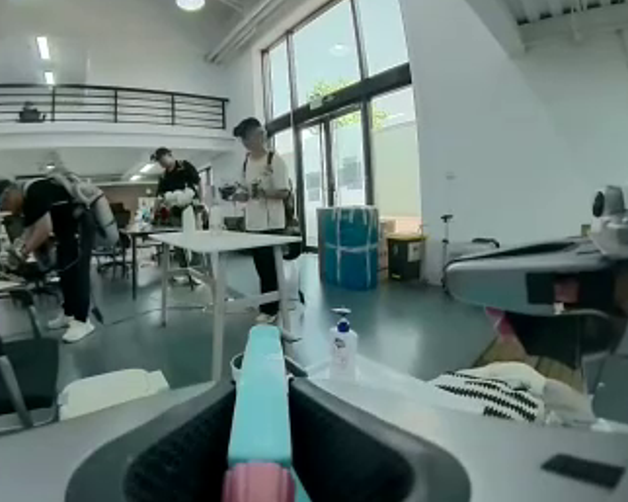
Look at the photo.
Q1. Would the tiny bottle at (344,334) be more than 2m from the camera in this shot? (Y/N)
A1. N

Q2. As seen in the photo, which lies farther from the camera: pixel (396,286) or pixel (168,88)?
A2. pixel (168,88)

Q3. What depth does the camera see pixel (309,30) at (m)?
A3. 4.57

Q4. Compare pixel (170,315) with pixel (389,260): which one is closer to the camera?
A4. pixel (170,315)

Q5. Find the real distance, not the image one, between pixel (170,315) and the tiny bottle at (344,334). (in m)
A5. 2.10

Q6. So how far away from us is pixel (363,251) in this picture (m)?
A6. 3.18

Q7. how far between pixel (168,88) and pixel (396,286)
(in m)
A7. 5.87

